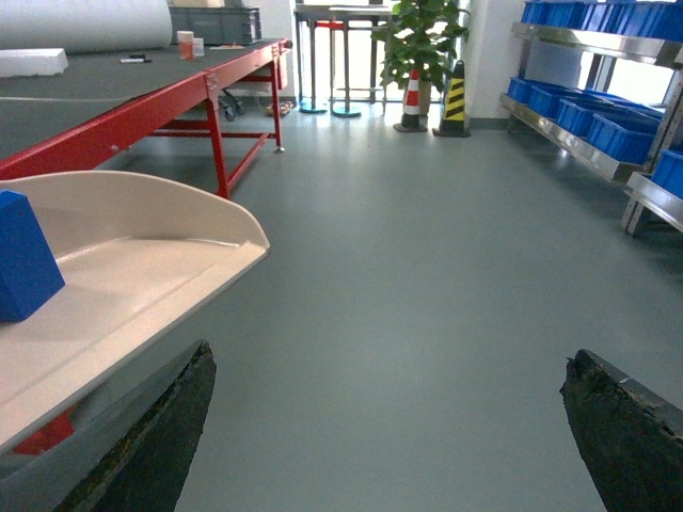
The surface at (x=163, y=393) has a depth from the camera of 78 mm.
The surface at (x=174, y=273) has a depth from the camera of 294 mm.
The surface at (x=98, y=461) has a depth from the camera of 63 mm.
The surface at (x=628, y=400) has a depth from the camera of 80 mm.
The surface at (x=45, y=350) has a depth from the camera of 235 mm.
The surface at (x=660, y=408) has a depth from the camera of 78 mm.
